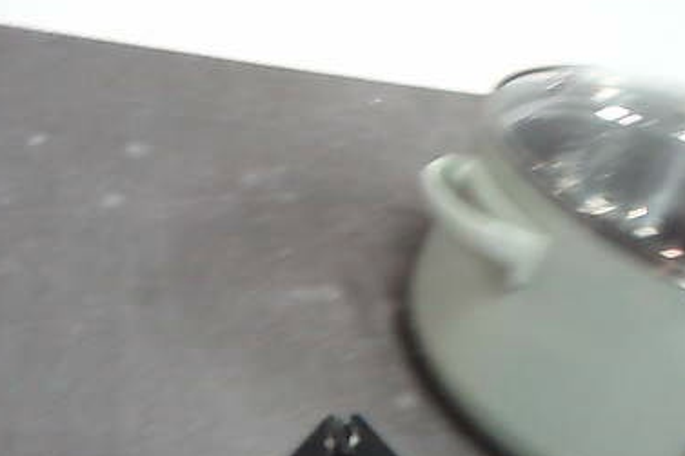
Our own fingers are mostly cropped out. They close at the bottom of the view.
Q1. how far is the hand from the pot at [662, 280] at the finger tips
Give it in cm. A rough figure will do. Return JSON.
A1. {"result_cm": 22}

